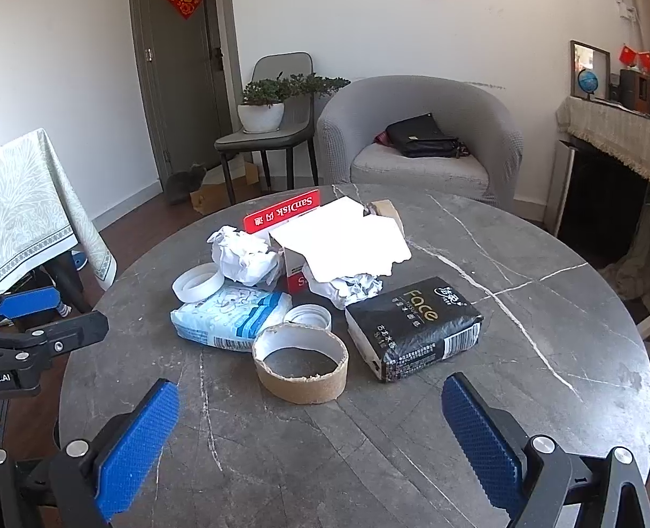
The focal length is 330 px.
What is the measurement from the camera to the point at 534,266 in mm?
263

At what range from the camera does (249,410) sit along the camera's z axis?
164mm

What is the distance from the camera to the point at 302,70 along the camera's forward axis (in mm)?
1445

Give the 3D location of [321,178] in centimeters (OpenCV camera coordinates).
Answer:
(-1.5, -47.3, 176.5)

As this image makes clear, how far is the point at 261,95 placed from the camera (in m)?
1.244

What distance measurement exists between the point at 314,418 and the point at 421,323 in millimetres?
79

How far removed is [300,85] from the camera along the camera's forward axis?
136.6cm

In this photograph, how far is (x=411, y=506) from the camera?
0.371ft

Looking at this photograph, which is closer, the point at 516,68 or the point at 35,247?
the point at 35,247

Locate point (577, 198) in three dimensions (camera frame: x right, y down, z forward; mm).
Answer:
(1125, -310, 1123)

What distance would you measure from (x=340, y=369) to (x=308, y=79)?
1.525 meters

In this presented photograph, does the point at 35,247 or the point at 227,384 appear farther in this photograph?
the point at 35,247

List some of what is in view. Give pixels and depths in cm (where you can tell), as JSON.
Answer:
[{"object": "cardboard tape ring", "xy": [300, 364]}, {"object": "blue-and-white tissue pack", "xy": [230, 317], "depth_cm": 20.0}, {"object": "red SanDisk box", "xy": [282, 210], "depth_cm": 27.6}]

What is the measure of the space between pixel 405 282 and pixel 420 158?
0.987 meters

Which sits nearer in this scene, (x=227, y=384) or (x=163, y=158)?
(x=227, y=384)

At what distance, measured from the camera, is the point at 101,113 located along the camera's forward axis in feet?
5.378

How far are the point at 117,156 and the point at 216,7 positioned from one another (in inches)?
63.45

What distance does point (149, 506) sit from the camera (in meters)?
0.110
